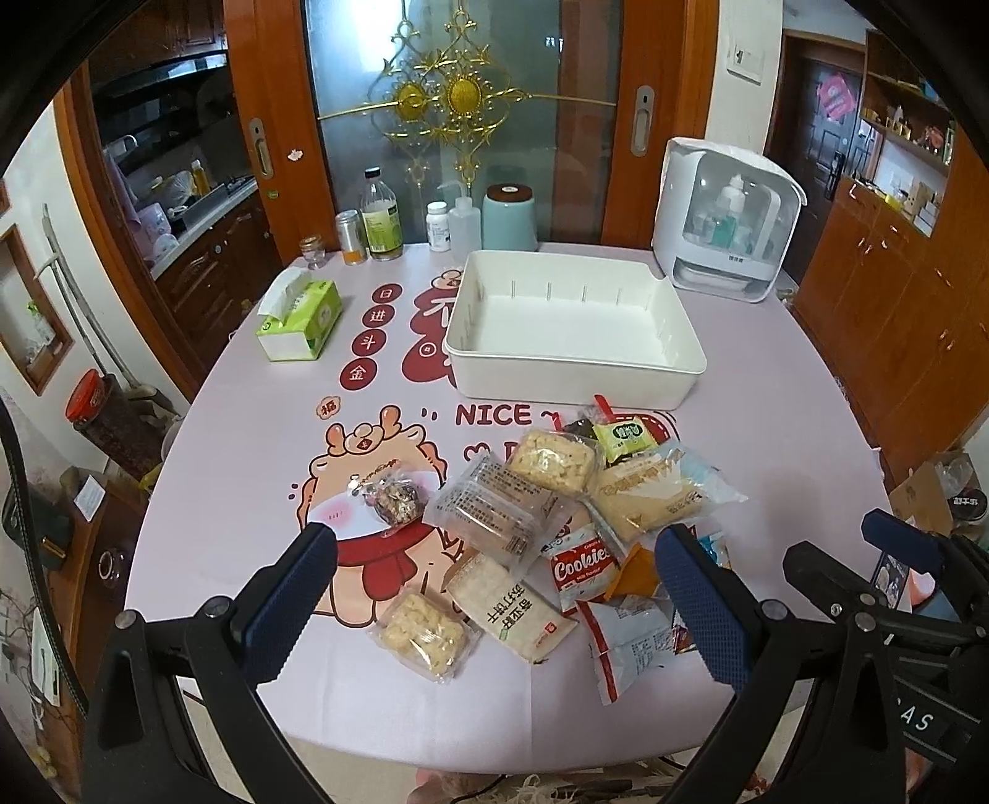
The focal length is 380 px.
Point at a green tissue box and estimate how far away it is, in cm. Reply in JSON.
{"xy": [300, 319], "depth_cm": 50.1}
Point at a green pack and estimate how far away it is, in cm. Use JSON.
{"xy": [625, 436], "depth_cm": 42.0}
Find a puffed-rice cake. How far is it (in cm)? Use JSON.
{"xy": [554, 461], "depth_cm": 38.7}
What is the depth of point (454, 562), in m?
0.357
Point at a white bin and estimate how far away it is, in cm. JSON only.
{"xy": [569, 384], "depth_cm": 44.2}
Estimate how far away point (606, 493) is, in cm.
36.9
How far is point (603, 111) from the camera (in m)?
0.543
